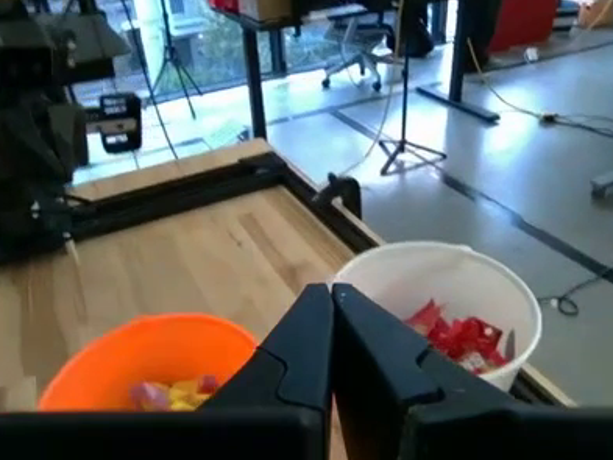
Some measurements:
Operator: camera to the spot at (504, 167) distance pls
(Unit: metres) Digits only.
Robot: 2.63
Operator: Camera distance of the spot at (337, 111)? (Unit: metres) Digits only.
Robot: 3.42
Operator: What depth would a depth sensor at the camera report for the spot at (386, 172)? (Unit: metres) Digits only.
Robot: 2.66
